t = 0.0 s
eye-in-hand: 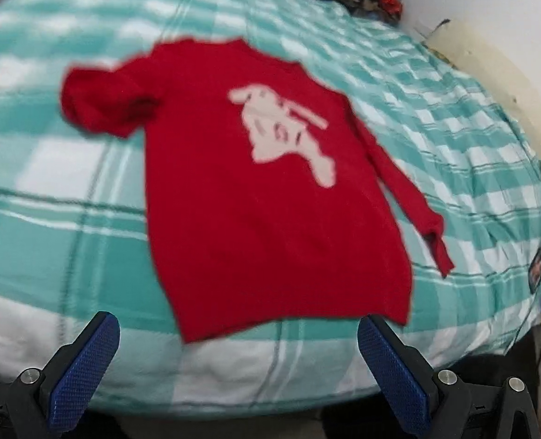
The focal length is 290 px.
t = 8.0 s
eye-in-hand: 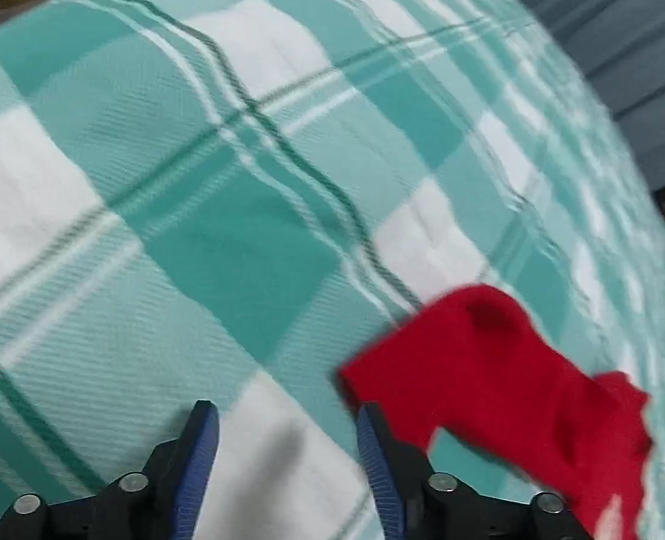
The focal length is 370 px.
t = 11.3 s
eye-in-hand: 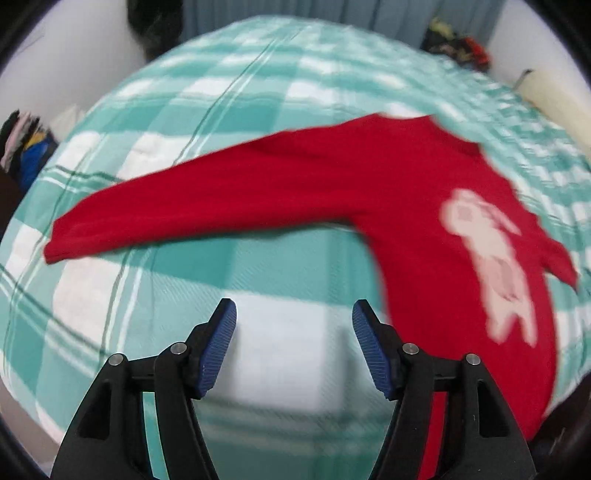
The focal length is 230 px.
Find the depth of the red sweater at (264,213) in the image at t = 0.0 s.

27.1 cm

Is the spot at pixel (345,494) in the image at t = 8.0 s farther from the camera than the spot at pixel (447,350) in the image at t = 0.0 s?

nope

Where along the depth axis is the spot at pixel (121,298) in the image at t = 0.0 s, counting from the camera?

17.8 cm

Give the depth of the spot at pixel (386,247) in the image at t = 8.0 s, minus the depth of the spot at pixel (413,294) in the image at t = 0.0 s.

-13.9 cm

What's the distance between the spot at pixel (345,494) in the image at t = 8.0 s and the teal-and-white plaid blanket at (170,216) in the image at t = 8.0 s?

13.4 cm

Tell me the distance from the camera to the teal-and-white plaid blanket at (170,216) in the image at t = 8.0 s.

13.6 cm

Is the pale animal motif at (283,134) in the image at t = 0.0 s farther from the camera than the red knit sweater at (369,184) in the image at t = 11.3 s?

yep

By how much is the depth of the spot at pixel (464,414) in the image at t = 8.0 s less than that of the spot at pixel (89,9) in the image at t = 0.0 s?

20.1 cm

